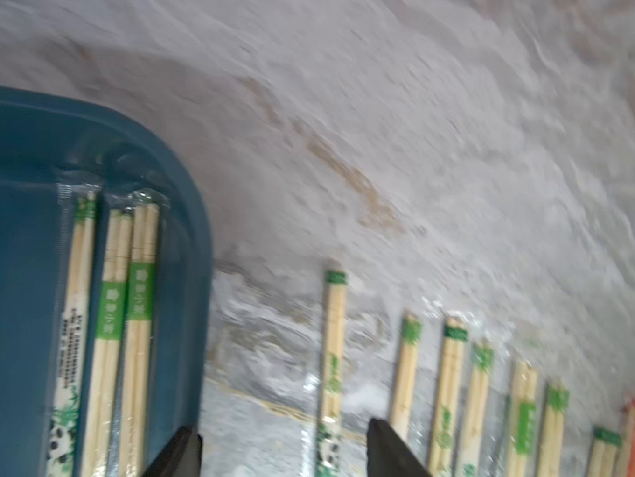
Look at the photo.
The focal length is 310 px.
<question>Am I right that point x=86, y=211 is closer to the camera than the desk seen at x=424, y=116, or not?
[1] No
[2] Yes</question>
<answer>[2] Yes</answer>
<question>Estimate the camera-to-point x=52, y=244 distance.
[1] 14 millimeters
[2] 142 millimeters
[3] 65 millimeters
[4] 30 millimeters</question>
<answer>[2] 142 millimeters</answer>
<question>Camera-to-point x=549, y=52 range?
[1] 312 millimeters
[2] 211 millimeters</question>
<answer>[2] 211 millimeters</answer>
